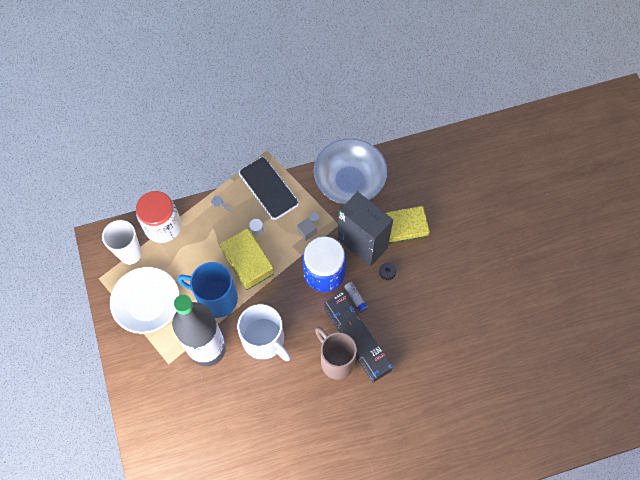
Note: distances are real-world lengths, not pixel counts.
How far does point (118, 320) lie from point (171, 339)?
0.113 m

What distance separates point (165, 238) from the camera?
5.479ft

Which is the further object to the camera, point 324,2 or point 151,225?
point 324,2

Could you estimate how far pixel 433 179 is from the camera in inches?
68.79

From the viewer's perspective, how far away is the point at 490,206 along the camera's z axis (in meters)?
1.722

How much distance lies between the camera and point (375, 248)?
62.55 inches

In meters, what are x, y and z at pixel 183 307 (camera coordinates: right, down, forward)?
(-0.228, 0.112, 1.324)

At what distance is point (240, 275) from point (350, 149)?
1.245 ft

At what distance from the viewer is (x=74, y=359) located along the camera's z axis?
2.458 meters

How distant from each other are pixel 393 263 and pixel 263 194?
12.56 inches

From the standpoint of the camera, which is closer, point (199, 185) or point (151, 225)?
point (151, 225)

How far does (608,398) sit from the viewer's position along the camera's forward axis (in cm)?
156.3

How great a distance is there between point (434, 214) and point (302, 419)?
52.0 cm

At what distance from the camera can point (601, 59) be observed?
2.862 meters

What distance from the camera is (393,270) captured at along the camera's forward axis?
165.1 centimetres

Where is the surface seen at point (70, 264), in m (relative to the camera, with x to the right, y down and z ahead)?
(-0.810, 0.079, 2.577)

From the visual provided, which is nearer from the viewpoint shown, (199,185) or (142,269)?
(142,269)
